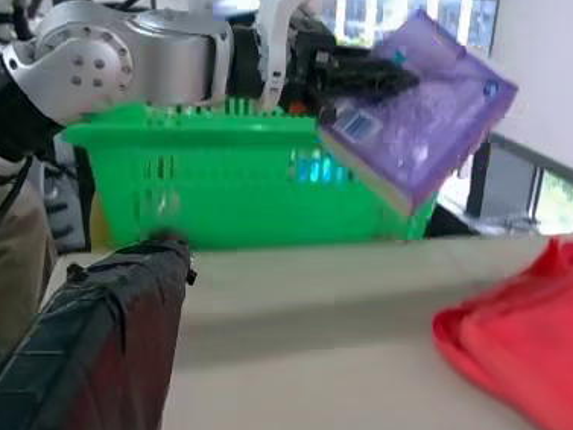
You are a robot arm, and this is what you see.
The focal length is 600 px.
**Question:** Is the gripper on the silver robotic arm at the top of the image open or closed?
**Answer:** The gripper is closed on an item.

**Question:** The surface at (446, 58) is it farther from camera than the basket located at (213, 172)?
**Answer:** No

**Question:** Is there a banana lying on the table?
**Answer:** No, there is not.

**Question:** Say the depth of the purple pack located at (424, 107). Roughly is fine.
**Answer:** Roughly 42 centimeters

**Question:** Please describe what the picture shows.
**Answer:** A robotic arm holds a purple package near a green plastic basket on a pale table, with a red item lying to the right.

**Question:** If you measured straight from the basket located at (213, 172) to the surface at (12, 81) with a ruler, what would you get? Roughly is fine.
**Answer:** Roughly 25 centimeters

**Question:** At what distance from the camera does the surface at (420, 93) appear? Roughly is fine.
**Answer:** Roughly 42 centimeters

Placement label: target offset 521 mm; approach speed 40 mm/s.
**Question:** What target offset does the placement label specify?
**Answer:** The specified target offset is 521 mm.

